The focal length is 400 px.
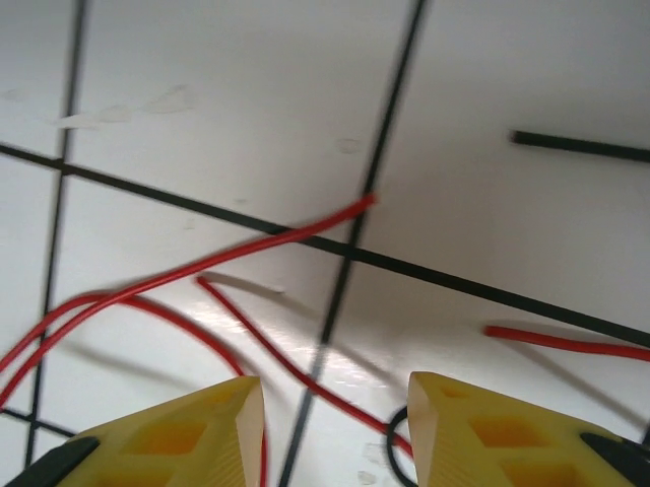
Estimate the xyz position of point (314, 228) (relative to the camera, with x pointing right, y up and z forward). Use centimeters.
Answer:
(-0.3, 0.6, 12.1)

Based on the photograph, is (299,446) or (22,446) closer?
(299,446)

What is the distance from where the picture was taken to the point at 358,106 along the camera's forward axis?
0.113 m

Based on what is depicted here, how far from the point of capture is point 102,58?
0.123 m

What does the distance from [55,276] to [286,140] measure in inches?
3.80

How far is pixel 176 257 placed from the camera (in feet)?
0.431

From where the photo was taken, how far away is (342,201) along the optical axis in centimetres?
11.9

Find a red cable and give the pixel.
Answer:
(263,340)

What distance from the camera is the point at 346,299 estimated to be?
0.124 meters

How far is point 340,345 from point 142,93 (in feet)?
0.328

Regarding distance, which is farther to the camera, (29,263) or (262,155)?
(29,263)

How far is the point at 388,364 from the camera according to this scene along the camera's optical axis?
0.126 metres

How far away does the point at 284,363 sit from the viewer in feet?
0.425

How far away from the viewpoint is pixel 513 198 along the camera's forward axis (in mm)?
111

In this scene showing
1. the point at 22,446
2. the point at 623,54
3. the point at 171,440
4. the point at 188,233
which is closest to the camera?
the point at 171,440

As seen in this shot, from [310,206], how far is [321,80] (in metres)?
0.036

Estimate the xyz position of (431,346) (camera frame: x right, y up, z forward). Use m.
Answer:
(0.033, -0.030, 0.122)
